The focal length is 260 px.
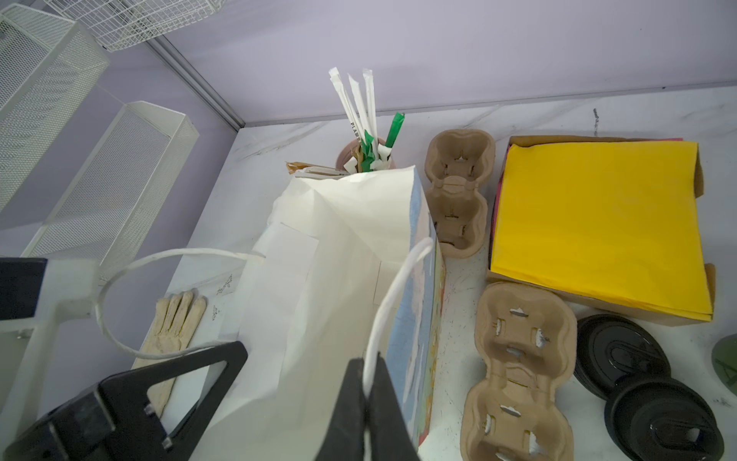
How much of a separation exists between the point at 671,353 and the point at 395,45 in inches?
22.09

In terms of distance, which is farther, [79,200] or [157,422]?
[79,200]

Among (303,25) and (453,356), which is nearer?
(453,356)

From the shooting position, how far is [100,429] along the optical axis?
4.75 inches

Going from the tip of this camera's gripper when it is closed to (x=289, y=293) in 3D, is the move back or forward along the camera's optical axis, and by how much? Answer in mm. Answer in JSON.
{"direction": "forward", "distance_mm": 141}

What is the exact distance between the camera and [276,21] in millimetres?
490

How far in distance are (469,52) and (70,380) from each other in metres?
0.94

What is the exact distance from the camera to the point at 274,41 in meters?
0.53

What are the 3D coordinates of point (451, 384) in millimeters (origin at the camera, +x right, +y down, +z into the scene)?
(120, 206, 354)

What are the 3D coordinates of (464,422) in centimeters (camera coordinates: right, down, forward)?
(11.5, 21.4, 29.7)

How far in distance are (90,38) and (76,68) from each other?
47 mm

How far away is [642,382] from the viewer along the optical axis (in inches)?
10.29

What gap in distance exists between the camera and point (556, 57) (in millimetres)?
424

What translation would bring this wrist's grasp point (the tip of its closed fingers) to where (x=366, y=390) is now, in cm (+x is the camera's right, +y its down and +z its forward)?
(0.2, -0.4, -1.8)

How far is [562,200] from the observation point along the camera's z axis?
34.7cm

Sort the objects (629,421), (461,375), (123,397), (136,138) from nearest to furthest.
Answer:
(123,397)
(629,421)
(461,375)
(136,138)

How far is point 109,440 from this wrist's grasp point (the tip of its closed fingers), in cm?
14.3

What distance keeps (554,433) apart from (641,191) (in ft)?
0.94

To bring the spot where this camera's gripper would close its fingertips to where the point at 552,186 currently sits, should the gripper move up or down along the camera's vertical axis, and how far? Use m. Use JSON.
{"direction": "up", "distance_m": 0.098}

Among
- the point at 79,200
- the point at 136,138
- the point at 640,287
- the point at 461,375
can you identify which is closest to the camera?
the point at 640,287

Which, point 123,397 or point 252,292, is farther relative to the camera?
point 252,292

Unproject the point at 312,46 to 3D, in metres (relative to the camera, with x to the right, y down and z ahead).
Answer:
(-0.104, -0.331, 0.518)

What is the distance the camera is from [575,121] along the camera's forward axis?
43.5cm

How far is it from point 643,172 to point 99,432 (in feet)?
1.77

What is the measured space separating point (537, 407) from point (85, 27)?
30.31 inches

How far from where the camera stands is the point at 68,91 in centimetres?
38.1

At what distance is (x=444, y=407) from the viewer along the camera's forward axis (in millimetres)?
347
